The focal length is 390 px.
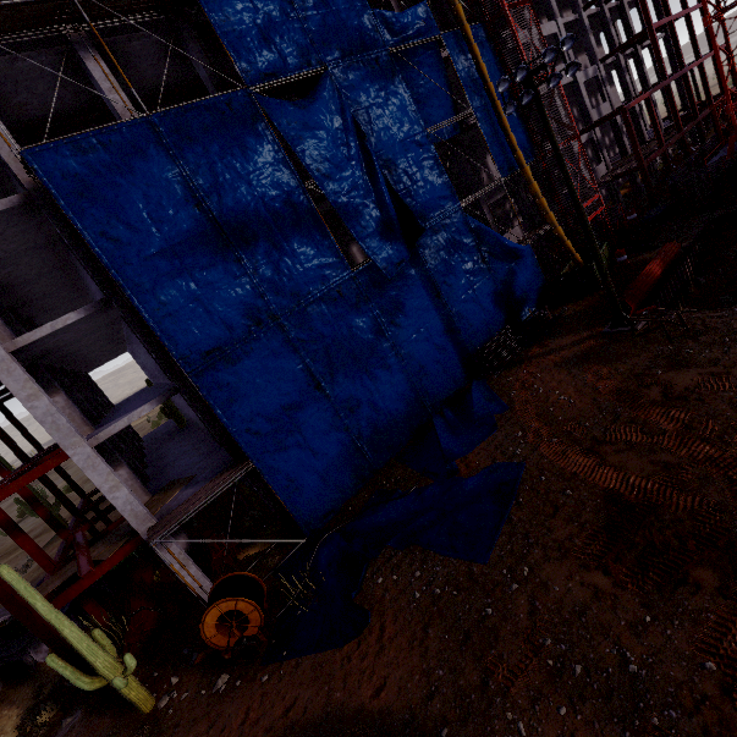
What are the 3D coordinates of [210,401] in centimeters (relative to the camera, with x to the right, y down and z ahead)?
(-563, 117, 1411)

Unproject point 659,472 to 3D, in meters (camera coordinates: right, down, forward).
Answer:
(7.72, 2.75, 10.26)

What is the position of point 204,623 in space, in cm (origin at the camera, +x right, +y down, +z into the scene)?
(-484, 755, 1176)

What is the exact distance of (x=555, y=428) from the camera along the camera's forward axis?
1383cm

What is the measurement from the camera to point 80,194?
12.3 m

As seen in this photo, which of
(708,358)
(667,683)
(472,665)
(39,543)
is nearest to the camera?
(667,683)

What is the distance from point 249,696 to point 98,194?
15.6 meters

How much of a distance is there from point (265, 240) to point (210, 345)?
182 inches

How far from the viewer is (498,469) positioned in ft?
44.0

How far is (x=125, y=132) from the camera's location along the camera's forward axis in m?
13.0

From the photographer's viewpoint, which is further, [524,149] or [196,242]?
[524,149]

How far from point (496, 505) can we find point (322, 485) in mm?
7199

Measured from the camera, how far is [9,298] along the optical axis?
20.7 metres

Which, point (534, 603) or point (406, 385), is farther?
point (406, 385)

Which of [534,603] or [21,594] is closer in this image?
[534,603]

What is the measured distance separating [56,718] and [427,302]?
21.9m

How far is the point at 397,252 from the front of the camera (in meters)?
17.9

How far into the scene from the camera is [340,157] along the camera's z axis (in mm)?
16747

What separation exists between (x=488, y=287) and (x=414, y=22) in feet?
45.3

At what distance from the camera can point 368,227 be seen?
17290mm

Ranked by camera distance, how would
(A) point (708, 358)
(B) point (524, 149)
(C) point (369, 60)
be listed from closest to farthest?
1. (A) point (708, 358)
2. (C) point (369, 60)
3. (B) point (524, 149)

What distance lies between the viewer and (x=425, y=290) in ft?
63.3

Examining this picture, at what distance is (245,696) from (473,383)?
1471 centimetres
